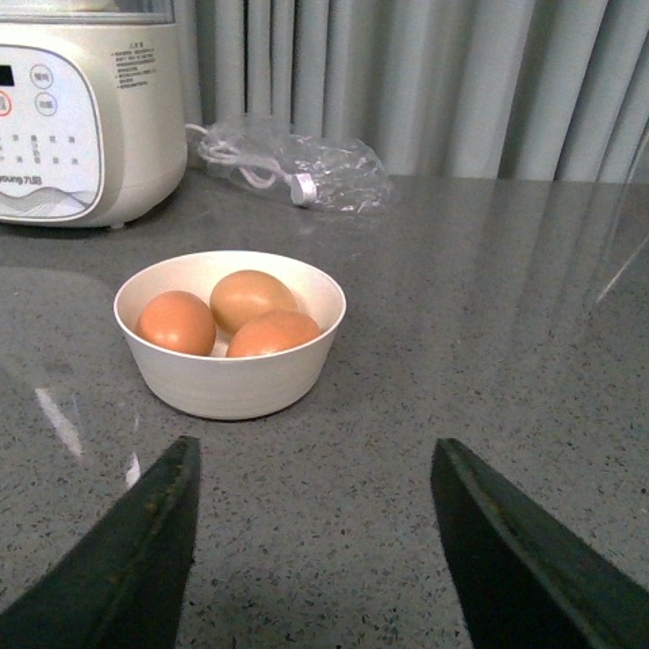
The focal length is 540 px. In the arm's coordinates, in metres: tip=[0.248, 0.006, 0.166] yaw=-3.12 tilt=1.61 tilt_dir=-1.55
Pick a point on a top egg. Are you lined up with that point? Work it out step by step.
Top egg: pixel (245, 294)
Going straight down, the gripper lands: below the image
Gap right in the image ≈ -0.020 m
Gap up in the image ≈ 0.191 m
Image right, in the arm's axes = (cos(yaw), sin(yaw)) = (cos(-3.12), sin(-3.12)) = (-1.000, -0.022)
Image up, in the arm's axes = (-sin(yaw), cos(yaw)) = (0.022, -1.000)
Move = gap right · image right + gap up · image up = -0.020 · (-1.000, -0.022) + 0.191 · (0.022, -1.000) = (0.024, -0.191) m
New position = tip + move = (0.248, 0.006) + (0.024, -0.191) = (0.272, -0.185) m
Distance to move = √(0.024² + (-0.191)²) = 0.193 m
Lined up (within 0.02 m)? 0.193 ≥ 0.02, so no
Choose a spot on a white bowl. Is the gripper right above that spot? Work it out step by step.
White bowl: pixel (212, 386)
Going straight down, the gripper lands: below the image
Gap right in the image ≈ -0.032 m
Gap up in the image ≈ 0.124 m
Image right, in the arm's axes = (cos(yaw), sin(yaw)) = (cos(-3.12), sin(-3.12)) = (-1.000, -0.022)
Image up, in the arm's axes = (-sin(yaw), cos(yaw)) = (0.022, -1.000)
Move = gap right · image right + gap up · image up = -0.032 · (-1.000, -0.022) + 0.124 · (0.022, -1.000) = (0.035, -0.123) m
New position = tip + move = (0.248, 0.006) + (0.035, -0.123) = (0.283, -0.117) m
Distance to move = √(0.035² + (-0.123)²) = 0.128 m
Lined up (within 0.02 m)? 0.128 ≥ 0.02, so no
